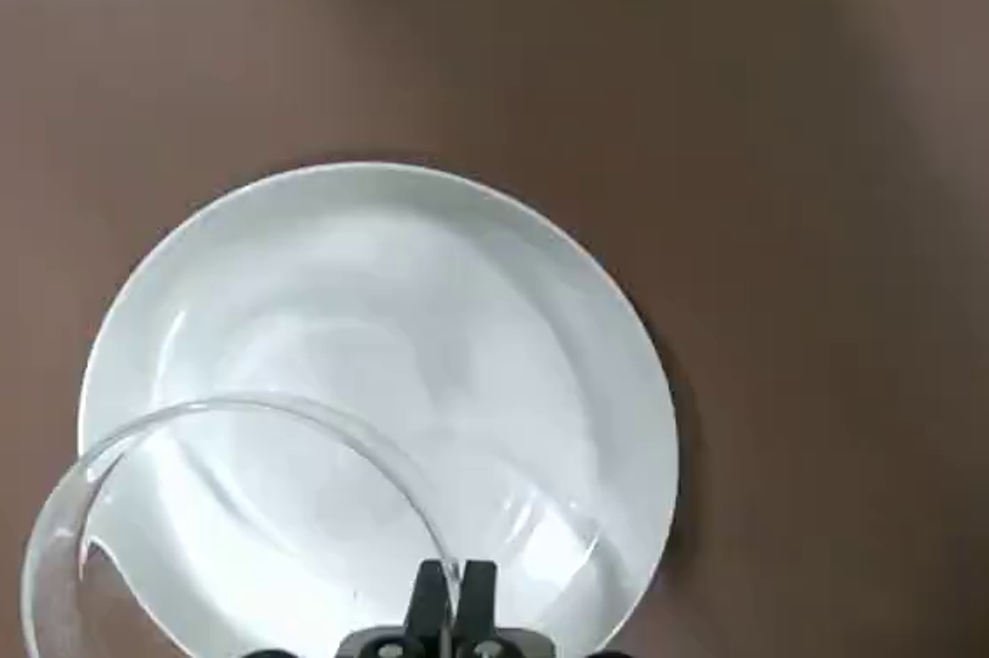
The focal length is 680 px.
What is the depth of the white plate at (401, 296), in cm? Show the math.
Physical span ≈ 17.4 cm
Edge pixels: (148, 257), (676, 492)
Span in pixels = √((676 − 148)² + (492 − 257)²) = 578 px
Distance from the camera = focal length × physical span / span in pixels = 680 × 17.4 / 578 = 20.5 cm
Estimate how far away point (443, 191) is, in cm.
19.5
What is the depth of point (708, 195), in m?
0.208
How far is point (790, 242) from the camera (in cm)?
21.1
